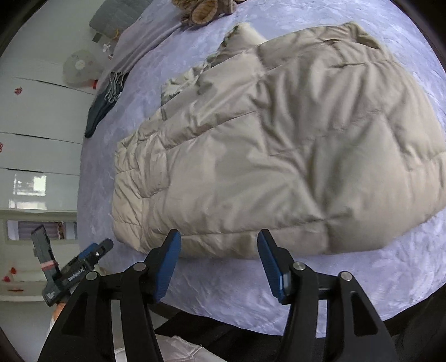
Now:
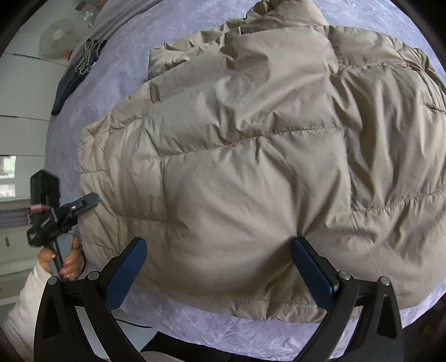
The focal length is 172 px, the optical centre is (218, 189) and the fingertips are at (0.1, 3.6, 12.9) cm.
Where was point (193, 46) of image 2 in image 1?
[187, 80]
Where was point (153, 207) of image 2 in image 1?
[162, 180]
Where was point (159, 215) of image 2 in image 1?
[164, 184]
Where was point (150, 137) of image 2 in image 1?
[160, 139]
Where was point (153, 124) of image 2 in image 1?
[161, 132]
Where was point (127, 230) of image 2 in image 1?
[148, 207]
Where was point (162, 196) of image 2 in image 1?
[166, 172]
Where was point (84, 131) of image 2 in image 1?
[119, 144]
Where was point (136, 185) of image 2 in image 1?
[154, 170]
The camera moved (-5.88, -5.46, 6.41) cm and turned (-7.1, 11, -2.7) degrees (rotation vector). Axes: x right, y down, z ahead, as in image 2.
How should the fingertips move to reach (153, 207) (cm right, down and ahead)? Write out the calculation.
Match in image 1: (162, 180)
Lens distortion: small
With the camera's turn undone = (162, 180) rotated by (7.1, -11, 2.7) degrees = (122, 153)
Disparity in y = 153 - 207 = -54 px
Pixels from centre = 153 - 189 = -36 px
Depth = (focal length × move down - pixels from centre × move ahead) / disparity = (172 × (-5.46) - (-36) × 6.41) / (-54) = (-939.12 - (-230.76)) / (-54) = -708.36 / (-54) = 13.1 cm
Right of the camera ≈ -5.2 cm
Down from the camera ≈ 1.4 cm
From the fingertips = (right, down, depth) - fingertips = (-5.2, 1.4, 13.1) - (0.1, 3.6, 12.9) = (-5.3, -2.2, 0.2) cm
Would the fingertips close on that exact spot? no
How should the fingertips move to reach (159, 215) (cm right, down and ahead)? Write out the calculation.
Match in image 1: (164, 184)
Lens distortion: small
With the camera's turn undone = (164, 184) rotated by (7.1, -11, 2.7) degrees = (125, 157)
Disparity in y = 157 - 215 = -58 px
Pixels from centre = 157 - 189 = -32 px
Depth = (focal length × move down - pixels from centre × move ahead) / disparity = (172 × (-5.46) - (-32) × 6.41) / (-58) = (-939.12 - (-205.12)) / (-58) = -734 / (-58) = 12.7 cm
Right of the camera ≈ -4.5 cm
Down from the camera ≈ 2.0 cm
From the fingertips = (right, down, depth) - fingertips = (-4.5, 2.0, 12.7) - (0.1, 3.6, 12.9) = (-4.6, -1.6, -0.2) cm
Would the fingertips close on that exact spot? maybe
